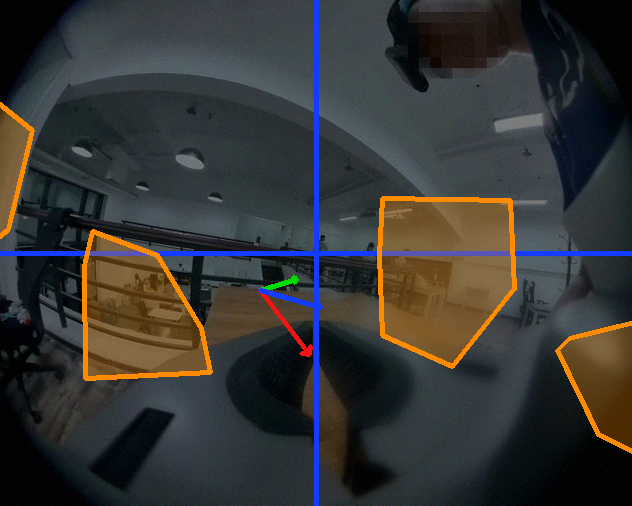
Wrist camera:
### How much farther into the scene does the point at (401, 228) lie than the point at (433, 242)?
0.70 m

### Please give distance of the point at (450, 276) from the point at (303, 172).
5.96 m

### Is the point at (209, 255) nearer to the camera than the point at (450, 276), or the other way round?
The point at (450, 276)

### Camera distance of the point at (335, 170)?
4.06 m

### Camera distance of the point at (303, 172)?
4.38 m

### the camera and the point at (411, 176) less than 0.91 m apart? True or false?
False

